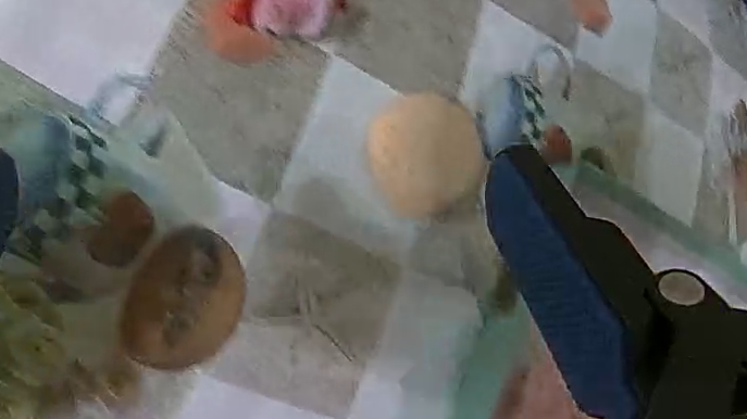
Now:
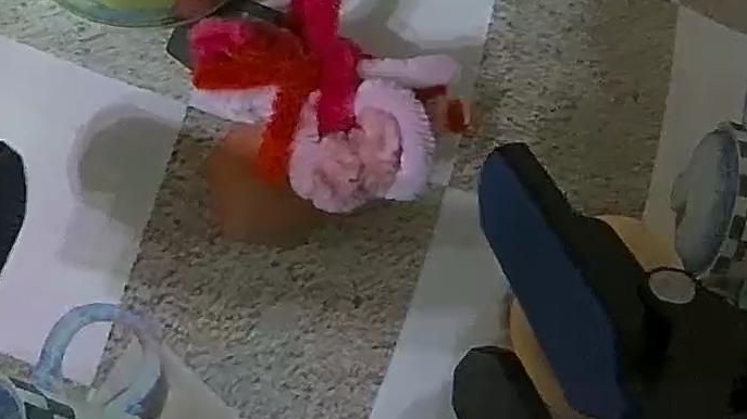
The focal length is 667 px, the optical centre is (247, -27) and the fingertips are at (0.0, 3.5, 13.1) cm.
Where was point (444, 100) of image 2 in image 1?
out of view
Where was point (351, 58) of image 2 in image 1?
out of view
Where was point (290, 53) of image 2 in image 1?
out of view
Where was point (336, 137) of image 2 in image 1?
out of view
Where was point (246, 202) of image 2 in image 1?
[224, 32]
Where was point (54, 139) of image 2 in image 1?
out of view
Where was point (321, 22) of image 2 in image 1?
out of view
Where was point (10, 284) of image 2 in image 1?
[81, 56]
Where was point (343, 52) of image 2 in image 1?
out of view
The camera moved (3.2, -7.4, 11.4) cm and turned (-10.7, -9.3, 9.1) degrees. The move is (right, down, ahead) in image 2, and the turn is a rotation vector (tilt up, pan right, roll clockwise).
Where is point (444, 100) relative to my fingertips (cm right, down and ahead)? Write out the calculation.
Match in image 1: out of view, so can't triangulate
Depth by eye ≈ 12.9 cm
Right of the camera ≈ 4.0 cm
Down from the camera ≈ 2.6 cm
From the fingertips = (right, down, depth) − fingertips = (4.0, 2.6, 12.9) − (0.0, 3.5, 13.1) = (4.0, -0.9, -0.2) cm
Would the fingertips close on that exact spot? maybe
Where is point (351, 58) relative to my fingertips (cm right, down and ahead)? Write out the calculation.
Match in image 1: out of view, so can't triangulate
Depth by eye ≈ 12.7 cm
Right of the camera = (x − centre x) × depth / focal length = (351 − 247) × 12.7 / 667 = 2.0 cm
Down from the camera = (y − centre y) × depth / focal length = (58 − (-27)) × 12.7 / 667 = 1.6 cm
From the fingertips = (right, down, depth) − fingertips = (2.0, 1.6, 12.7) − (0.0, 3.5, 13.1) = (2.0, -1.9, -0.4) cm
Would the fingertips close on that exact spot? no
